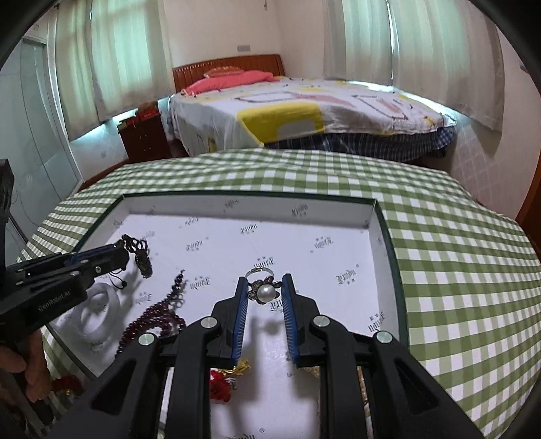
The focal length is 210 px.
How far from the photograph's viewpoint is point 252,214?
0.733 feet

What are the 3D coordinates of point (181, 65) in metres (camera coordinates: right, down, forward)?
(-0.911, -1.863, 1.611)

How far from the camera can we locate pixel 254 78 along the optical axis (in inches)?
64.84

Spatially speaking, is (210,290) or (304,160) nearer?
(210,290)

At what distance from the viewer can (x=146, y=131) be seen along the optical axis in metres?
1.63

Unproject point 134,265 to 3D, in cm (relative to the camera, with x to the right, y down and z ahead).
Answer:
(-14.2, 3.7, 19.3)

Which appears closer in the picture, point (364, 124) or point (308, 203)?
point (308, 203)

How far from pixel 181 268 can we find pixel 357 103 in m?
0.77

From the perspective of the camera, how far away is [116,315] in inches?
5.76

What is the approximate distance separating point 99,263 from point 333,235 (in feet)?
0.70

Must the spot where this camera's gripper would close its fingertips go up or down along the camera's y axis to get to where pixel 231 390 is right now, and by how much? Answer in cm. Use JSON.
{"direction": "down", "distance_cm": 6.6}

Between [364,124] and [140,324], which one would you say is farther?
[364,124]

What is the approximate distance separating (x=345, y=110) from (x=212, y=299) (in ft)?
1.90

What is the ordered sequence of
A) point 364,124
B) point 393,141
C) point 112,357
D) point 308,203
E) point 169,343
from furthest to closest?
point 393,141 > point 364,124 > point 308,203 > point 112,357 > point 169,343

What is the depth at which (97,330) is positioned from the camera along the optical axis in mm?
128

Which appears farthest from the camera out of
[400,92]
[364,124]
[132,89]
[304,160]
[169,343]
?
[132,89]

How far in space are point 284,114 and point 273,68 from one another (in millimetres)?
2468

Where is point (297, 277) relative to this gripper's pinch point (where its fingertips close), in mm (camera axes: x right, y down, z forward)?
(27, 1, 39)

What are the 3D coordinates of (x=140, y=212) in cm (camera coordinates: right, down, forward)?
(-18.0, -2.8, 26.5)

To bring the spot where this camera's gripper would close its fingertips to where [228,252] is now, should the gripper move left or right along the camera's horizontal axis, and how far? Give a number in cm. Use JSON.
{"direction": "left", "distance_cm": 3.4}

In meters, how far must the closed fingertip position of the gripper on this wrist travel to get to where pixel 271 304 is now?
0.03

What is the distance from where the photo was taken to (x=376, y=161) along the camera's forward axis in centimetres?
36.5

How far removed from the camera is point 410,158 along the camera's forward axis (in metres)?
0.78

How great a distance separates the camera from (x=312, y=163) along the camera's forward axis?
36.2 centimetres

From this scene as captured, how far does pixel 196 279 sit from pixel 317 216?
0.435ft

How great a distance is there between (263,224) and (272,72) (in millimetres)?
2781

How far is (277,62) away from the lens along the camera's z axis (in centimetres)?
202.6
